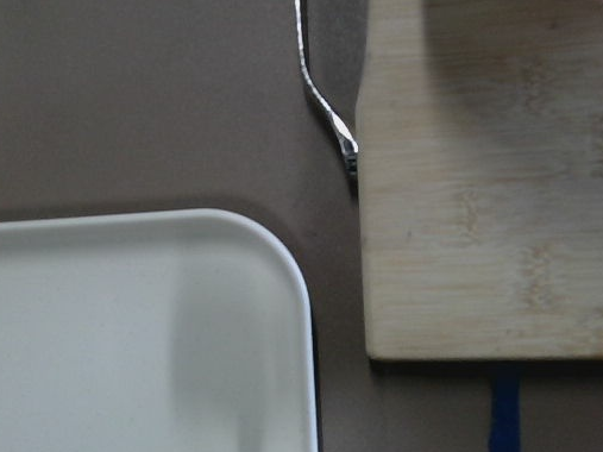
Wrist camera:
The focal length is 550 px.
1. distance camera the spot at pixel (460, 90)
6.5 inches
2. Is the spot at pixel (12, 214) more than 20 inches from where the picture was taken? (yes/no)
No
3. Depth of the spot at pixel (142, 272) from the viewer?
7.6 inches
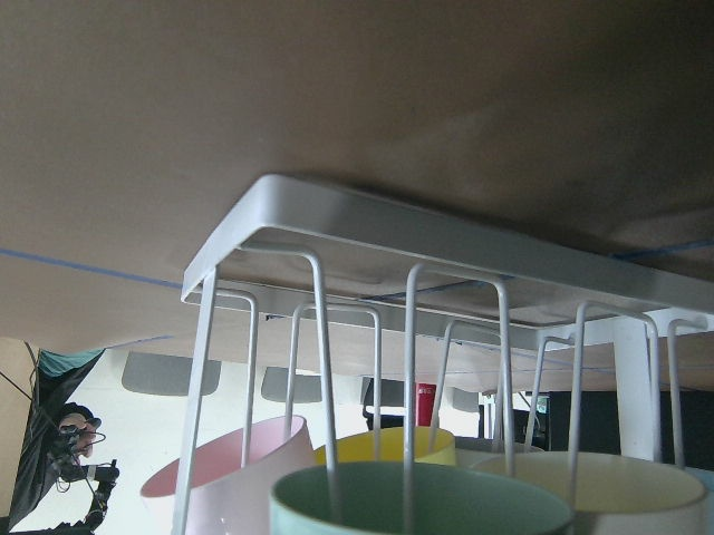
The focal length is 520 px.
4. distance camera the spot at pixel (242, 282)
10.1 inches
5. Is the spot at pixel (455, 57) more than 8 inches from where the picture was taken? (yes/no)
No
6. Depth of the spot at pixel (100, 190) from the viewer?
6.0 inches
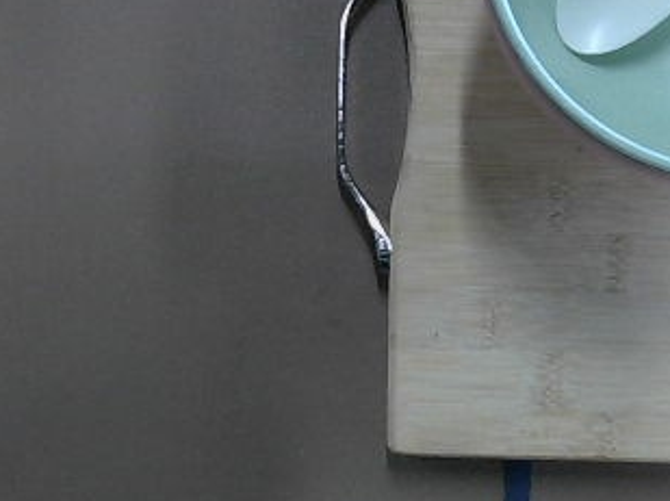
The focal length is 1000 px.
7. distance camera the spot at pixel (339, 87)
13.1 inches
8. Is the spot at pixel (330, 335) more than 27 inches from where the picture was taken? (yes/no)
No
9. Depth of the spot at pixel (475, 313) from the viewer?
12.5 inches
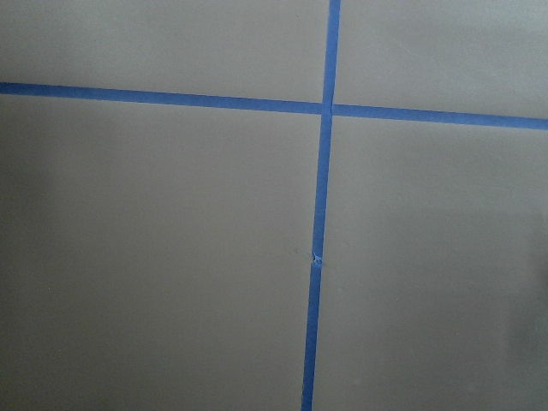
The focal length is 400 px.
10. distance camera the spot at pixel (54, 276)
13.9 inches
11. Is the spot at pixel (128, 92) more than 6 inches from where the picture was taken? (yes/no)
Yes
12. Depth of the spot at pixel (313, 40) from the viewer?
13.7 inches
